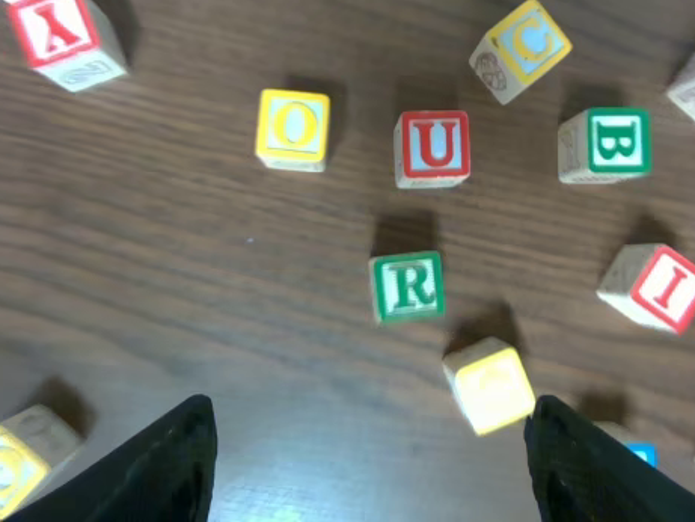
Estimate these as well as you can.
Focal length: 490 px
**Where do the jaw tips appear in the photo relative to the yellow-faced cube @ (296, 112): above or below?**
The jaw tips appear below the yellow-faced cube @ (296, 112) in the photo.

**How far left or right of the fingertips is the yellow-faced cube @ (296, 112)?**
Compared with the fingertips, the yellow-faced cube @ (296, 112) sits off to the side by 3.1 cm left.

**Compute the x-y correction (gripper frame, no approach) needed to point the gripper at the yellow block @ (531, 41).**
To line the gripper up with the yellow block @ (531, 41) in its own frame, it should move 7.3 cm right and 6.0 cm up.

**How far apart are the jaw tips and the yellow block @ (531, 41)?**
Right now, the yellow block @ (531, 41) is 19.2 cm from the gripper tips.

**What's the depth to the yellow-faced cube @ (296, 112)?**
Measured from the camera, the yellow-faced cube @ (296, 112) is 21.2 cm away.

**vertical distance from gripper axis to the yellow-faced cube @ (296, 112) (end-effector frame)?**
Viewed through the wrist-mounted camera, the yellow-faced cube @ (296, 112) is displaced vertically from the gripper's boresight by 3.3 cm up.

